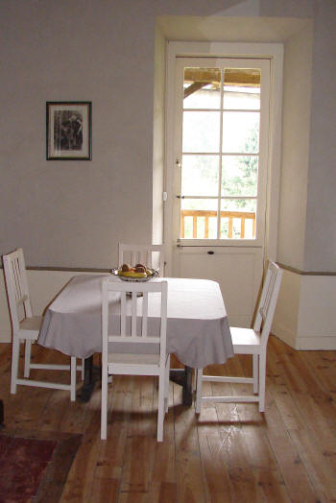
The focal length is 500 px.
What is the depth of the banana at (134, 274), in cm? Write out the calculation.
Edge pixels: (117, 273), (146, 275)
Physical size ~ 17.2 cm
Size in the image = sqrt((146 - 117)**2 + (275 - 273)**2) = 29 px
Distance from the camera = focal length * physical size / size in the image = 500 * 17.2 / 29 = 296.6 cm
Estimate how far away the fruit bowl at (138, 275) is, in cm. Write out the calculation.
Edge pixels: (111, 274), (158, 274)
Physical size ~ 27.7 cm
Size in the image = 158 - 111 = 47 px
Distance from the camera = focal length * physical size / size in the image = 500 * 27.7 / 47 = 294.7 cm
